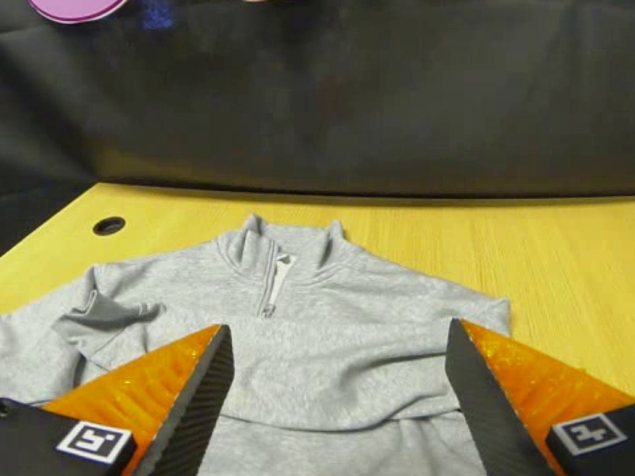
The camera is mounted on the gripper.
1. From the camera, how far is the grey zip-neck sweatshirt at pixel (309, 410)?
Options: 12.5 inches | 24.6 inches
12.5 inches
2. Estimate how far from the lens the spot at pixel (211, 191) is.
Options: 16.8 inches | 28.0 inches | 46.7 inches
28.0 inches
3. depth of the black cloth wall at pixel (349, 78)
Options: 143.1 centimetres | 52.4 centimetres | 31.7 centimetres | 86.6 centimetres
52.4 centimetres
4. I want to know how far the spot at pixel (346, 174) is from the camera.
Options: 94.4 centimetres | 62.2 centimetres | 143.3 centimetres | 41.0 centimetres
62.2 centimetres
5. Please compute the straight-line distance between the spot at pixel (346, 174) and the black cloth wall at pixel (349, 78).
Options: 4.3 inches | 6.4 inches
6.4 inches
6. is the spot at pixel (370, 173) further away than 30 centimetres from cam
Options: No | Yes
Yes
